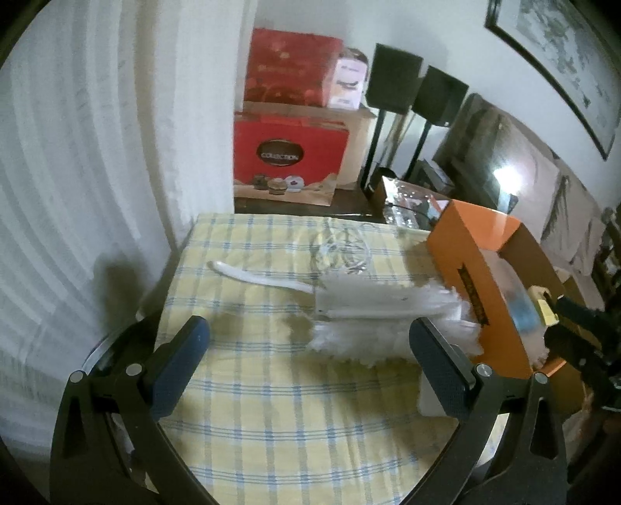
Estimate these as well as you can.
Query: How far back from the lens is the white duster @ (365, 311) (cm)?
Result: 22.8 centimetres
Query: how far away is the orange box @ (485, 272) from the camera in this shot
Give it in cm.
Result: 23.8 centimetres
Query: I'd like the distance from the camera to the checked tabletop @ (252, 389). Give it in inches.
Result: 7.9 inches
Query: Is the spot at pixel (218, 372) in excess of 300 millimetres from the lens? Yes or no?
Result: No
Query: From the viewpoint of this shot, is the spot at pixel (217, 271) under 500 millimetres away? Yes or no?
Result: Yes
